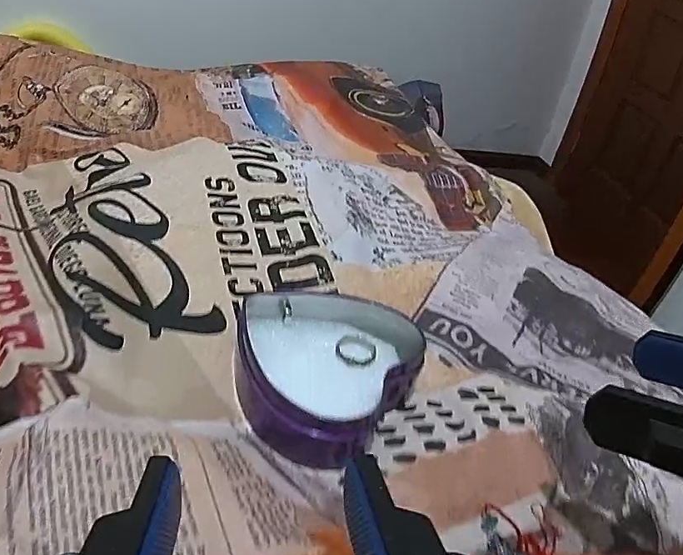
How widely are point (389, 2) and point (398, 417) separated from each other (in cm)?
157.8

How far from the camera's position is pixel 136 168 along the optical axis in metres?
0.377

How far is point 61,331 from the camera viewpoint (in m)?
0.235

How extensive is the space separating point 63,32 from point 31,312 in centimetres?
124.9

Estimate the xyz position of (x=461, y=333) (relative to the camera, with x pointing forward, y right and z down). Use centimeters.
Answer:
(32.8, 7.9, 3.5)

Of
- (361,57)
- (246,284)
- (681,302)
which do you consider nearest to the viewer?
(246,284)

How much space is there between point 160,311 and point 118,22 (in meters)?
1.243

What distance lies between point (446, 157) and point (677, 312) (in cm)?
88.5

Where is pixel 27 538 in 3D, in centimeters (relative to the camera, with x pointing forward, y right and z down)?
(13.5, -10.7, 8.9)

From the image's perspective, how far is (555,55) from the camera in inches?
75.93

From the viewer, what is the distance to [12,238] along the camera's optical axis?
1.035ft

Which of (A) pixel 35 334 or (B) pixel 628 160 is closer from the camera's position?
(A) pixel 35 334

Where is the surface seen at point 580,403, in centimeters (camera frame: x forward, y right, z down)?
(28.2, 14.9, 7.1)

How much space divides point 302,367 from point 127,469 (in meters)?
0.104

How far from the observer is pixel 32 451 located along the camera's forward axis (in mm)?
164

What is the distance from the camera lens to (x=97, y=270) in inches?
11.03

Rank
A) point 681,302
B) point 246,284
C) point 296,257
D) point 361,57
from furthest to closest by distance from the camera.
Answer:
point 361,57, point 681,302, point 296,257, point 246,284

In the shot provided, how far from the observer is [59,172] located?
0.419 m

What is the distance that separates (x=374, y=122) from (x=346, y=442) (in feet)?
2.004

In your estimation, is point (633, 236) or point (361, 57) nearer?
point (361, 57)

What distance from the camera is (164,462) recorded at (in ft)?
0.344

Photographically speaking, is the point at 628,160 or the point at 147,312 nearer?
the point at 147,312

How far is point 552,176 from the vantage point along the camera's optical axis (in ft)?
7.326
